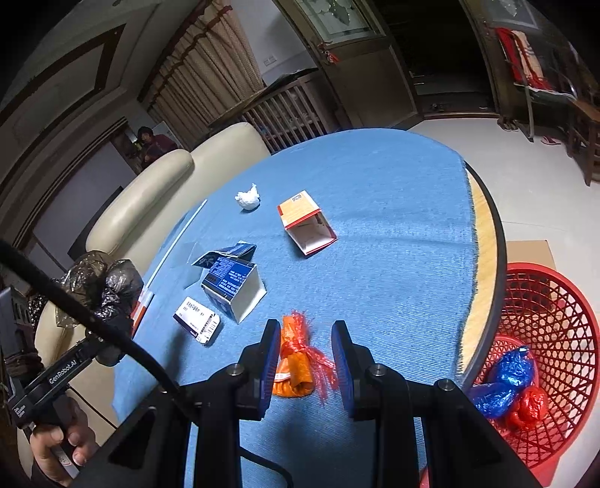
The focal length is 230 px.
Query: What is the position of the white tissue expressed in the camera frame? Axes: x forward, y left, z up. Answer in meters.
Result: 0.461, 0.115, 0.133
Query: quick one: x, y, z of the orange wrapper from the camera in meters? axes x forward, y left, z up.
Result: 0.165, -0.001, -0.082
Query: Relative to the camera, where is the dark doorway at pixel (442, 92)? Axes are x forward, y left, z up; units are meters.
Result: 2.199, -2.037, 2.512
